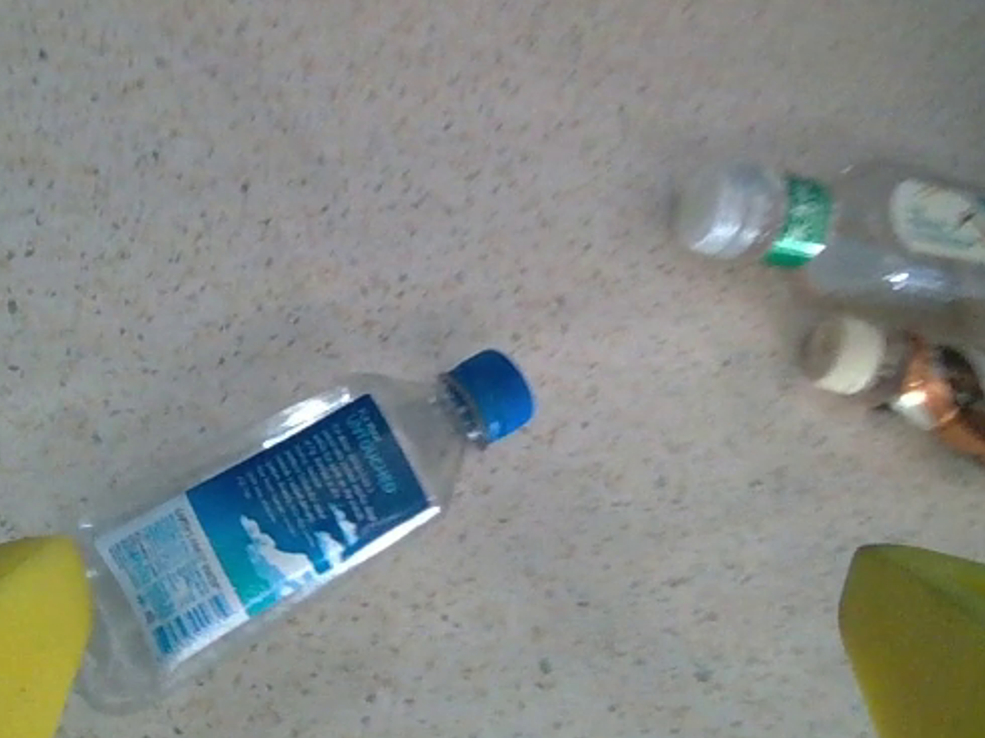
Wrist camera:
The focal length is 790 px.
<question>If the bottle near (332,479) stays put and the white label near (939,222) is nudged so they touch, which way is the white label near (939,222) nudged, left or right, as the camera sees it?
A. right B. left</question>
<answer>B</answer>
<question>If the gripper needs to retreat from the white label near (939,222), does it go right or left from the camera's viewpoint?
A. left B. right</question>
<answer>A</answer>
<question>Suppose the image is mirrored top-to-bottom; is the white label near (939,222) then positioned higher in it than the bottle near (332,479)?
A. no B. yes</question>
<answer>A</answer>
